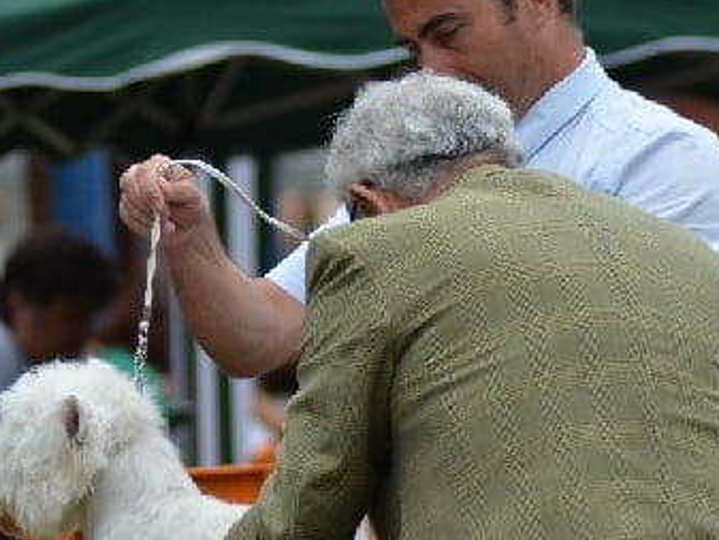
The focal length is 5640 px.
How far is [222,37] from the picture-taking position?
15306mm

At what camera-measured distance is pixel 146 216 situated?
924cm

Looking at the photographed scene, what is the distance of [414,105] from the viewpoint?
26.0 ft

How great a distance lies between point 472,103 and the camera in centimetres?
798

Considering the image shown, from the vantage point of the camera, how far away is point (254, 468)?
12.3 meters

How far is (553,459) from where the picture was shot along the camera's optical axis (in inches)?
284

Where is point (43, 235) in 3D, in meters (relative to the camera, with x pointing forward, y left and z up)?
(16.54, 0.93, 0.10)

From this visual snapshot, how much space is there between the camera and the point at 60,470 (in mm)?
10249

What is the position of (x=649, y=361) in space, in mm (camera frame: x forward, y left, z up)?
(7353, -378, -120)

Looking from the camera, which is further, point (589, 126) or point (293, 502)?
point (589, 126)

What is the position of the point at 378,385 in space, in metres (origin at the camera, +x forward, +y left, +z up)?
(7.41, -0.03, -0.15)

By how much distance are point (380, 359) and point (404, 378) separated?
0.04 m

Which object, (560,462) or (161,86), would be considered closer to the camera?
(560,462)

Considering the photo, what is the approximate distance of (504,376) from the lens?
288 inches

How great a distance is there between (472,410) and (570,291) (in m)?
0.23

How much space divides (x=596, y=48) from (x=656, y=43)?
0.18 metres

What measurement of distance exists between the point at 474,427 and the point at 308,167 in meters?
19.4

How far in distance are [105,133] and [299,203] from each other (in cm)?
1352

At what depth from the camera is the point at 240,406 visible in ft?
66.8

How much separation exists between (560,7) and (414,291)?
7.24 ft

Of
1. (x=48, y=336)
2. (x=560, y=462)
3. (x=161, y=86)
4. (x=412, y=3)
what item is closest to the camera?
(x=560, y=462)

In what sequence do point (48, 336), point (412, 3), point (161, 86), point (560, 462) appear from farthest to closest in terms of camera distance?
point (161, 86), point (48, 336), point (412, 3), point (560, 462)

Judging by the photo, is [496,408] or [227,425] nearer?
[496,408]
